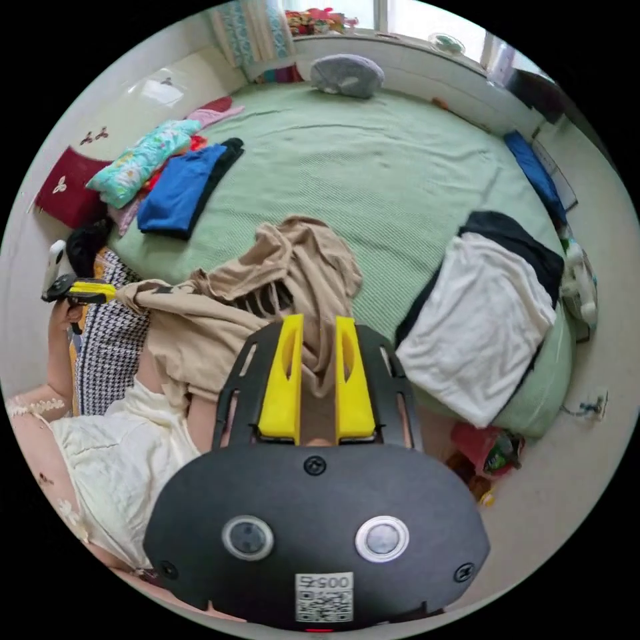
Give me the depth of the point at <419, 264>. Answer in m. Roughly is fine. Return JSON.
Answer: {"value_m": 0.32}
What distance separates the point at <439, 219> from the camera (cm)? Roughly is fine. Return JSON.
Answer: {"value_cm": 32}
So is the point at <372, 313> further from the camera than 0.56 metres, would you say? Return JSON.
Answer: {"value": false}
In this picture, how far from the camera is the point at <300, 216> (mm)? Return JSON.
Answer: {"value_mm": 336}
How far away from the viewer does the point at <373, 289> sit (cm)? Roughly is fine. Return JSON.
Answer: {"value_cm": 32}
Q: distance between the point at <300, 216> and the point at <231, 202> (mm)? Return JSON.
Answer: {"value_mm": 220}
